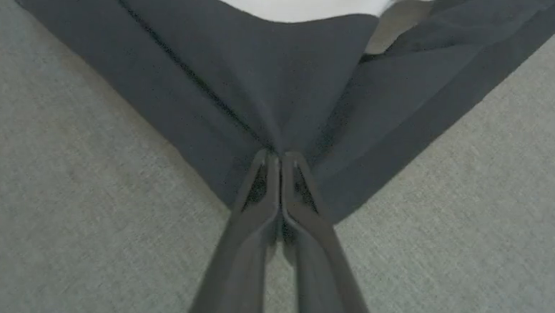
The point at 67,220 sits 14 centimeters from the camera.
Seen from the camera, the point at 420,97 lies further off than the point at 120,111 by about 3 centimeters.
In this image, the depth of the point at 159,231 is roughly 15 centimeters.
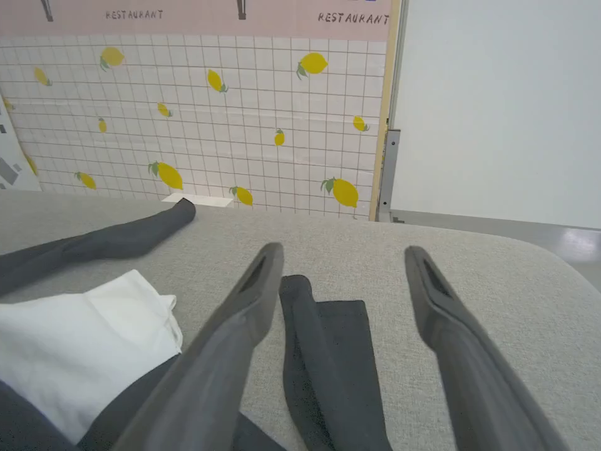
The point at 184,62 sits 91 centimeters from the camera.
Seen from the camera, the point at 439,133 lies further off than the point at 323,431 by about 80 centimeters.
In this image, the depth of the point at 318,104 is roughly 88 centimeters.
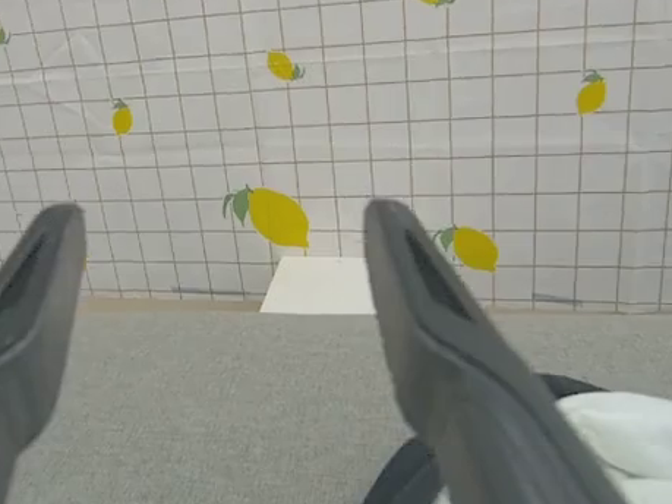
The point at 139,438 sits 39 centimeters from the camera.
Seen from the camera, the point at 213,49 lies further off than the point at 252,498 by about 58 centimeters.
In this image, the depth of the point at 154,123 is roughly 98 centimeters.
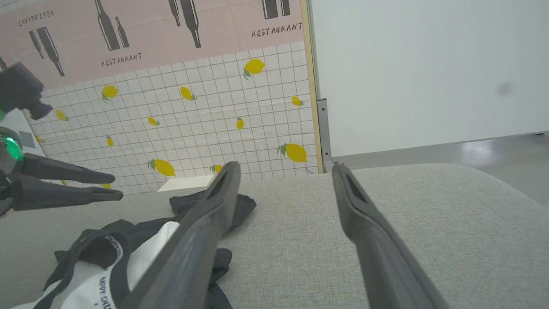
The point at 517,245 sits 24 centimeters from the camera.
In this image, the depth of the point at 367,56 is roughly 98 centimeters.
